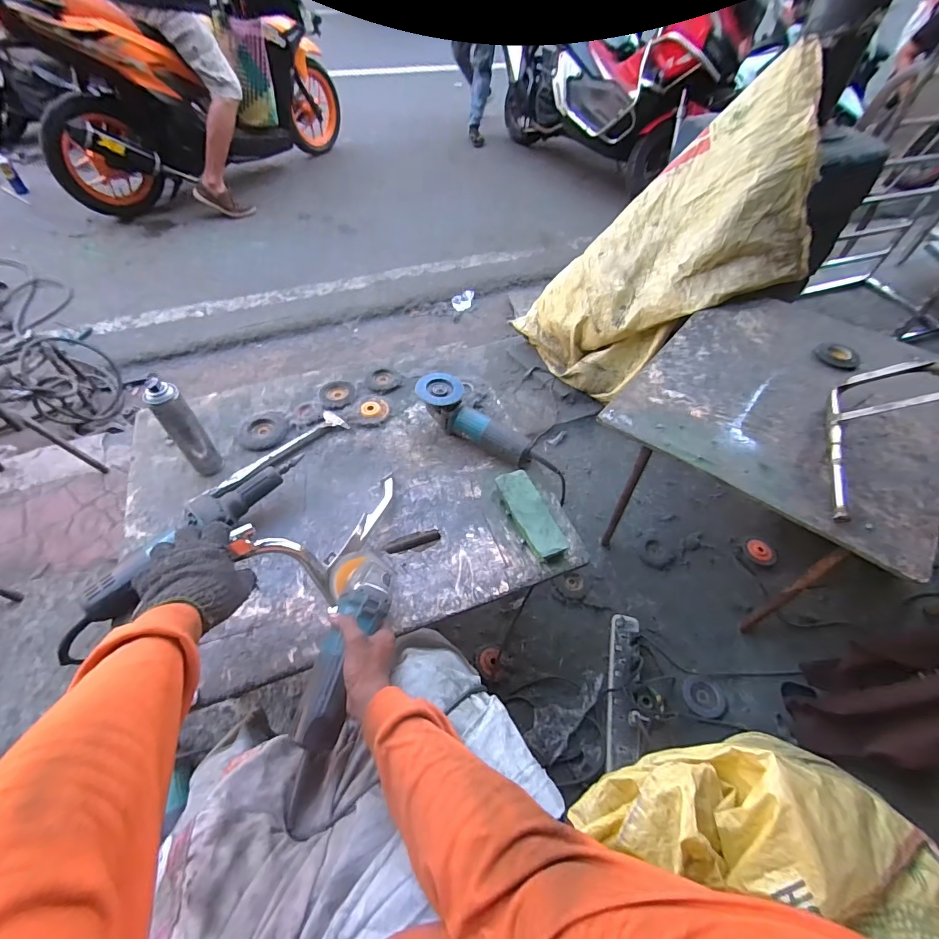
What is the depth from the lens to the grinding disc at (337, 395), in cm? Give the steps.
Edges: (318, 395), (354, 395)
True size across the view ~ 8.1 cm
Size in the image = 354 - 318 = 36 px
Focal length ~ 440 px
Depth = focal length * true size / size in the image = 440 * 8.1 / 36 = 99.0 cm
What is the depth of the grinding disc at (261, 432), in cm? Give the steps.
Edges: (239, 431), (289, 431)
True size across the view ~ 10.3 cm
Size in the image = 289 - 239 = 50 px
Depth = focal length * true size / size in the image = 440 * 10.3 / 50 = 90.6 cm
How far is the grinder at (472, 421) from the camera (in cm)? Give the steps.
Edges: (421, 377), (522, 467)
True size across the view ~ 28.1 cm
Size in the image = sqrt((522 - 421)**2 + (467 - 377)**2) = 135 px
Depth = focal length * true size / size in the image = 440 * 28.1 / 135 = 91.6 cm
